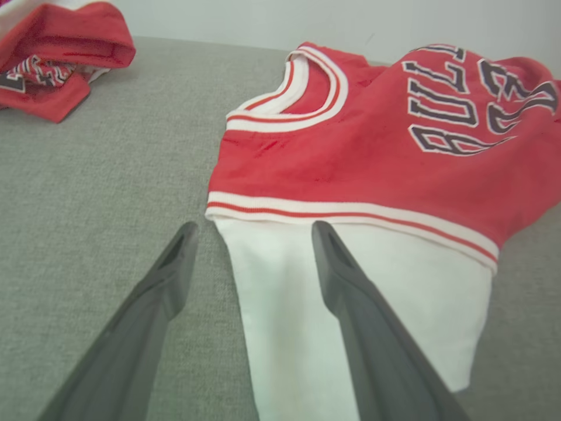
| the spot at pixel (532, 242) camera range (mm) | 189 |
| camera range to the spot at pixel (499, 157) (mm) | 199 |
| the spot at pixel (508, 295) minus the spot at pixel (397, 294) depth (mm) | 25 |
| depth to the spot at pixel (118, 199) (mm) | 156 |
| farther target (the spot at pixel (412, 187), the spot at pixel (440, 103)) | spot at pixel (440, 103) |
